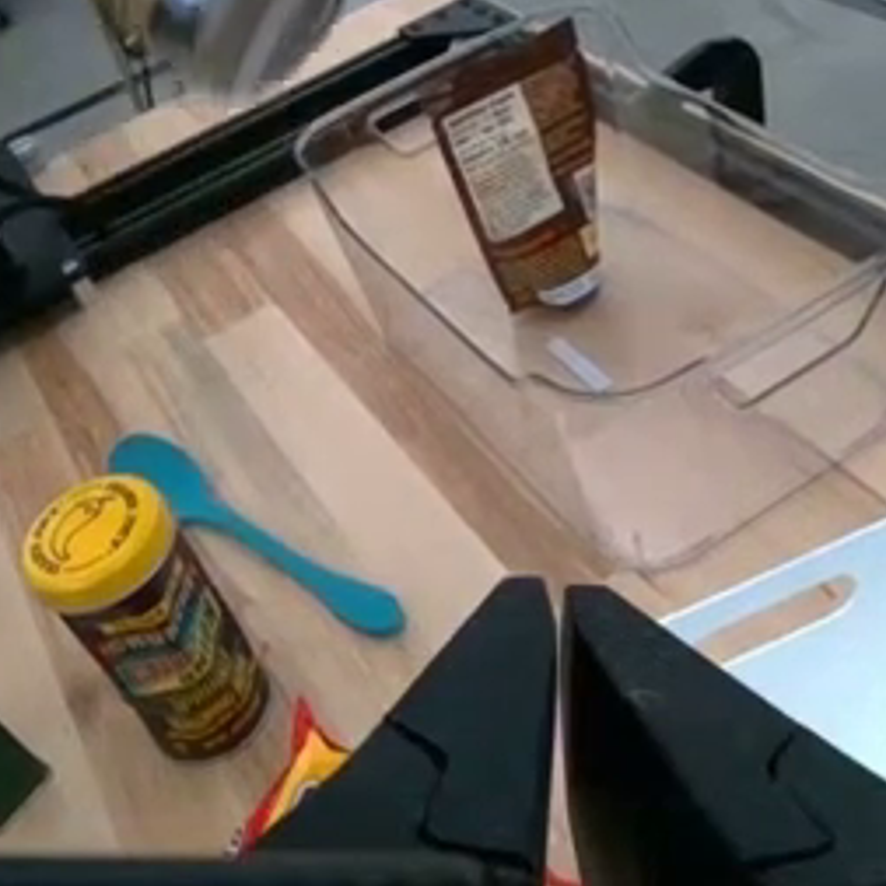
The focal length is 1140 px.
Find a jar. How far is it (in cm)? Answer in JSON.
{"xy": [113, 569], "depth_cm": 35.3}
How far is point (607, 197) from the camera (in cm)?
62.1
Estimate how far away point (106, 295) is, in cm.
66.5
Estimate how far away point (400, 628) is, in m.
0.447
